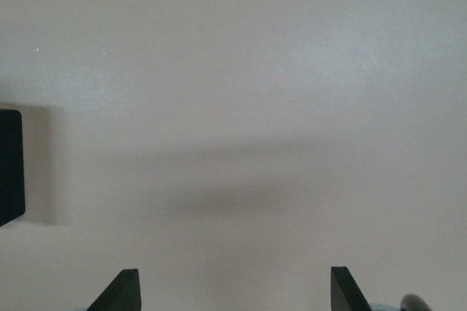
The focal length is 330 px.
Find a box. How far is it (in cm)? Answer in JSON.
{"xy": [2, 168], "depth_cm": 60.8}
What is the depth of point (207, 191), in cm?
61.9
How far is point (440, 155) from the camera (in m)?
0.549
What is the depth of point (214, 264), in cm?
64.5
